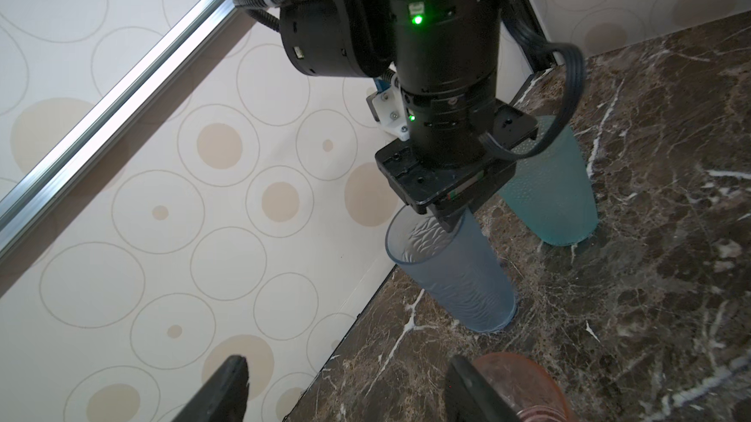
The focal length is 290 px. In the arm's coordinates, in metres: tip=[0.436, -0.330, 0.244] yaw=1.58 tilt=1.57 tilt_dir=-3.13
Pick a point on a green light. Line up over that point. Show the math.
Green light: pixel (416, 19)
Spot straight below the gripper: below the image
Gap right in the image ≈ 0.092 m
Gap up in the image ≈ 0.095 m
Image right, in the arm's axes = (cos(yaw), sin(yaw)) = (cos(1.58), sin(1.58)) = (-0.009, 1.000)
Image up, in the arm's axes = (-sin(yaw), cos(yaw)) = (-1.000, -0.009)
Move = gap right × image right + gap up × image up = 0.092 × (-0.009, 1.000) + 0.095 × (-1.000, -0.009) = (-0.096, 0.091) m
Target = tip + move = (0.436, -0.330) + (-0.096, 0.091) = (0.340, -0.239) m
Distance to move = √((-0.096)² + 0.091²) = 0.132 m
Already lined up (within 0.02 m)? 0.132 ≥ 0.02, so no
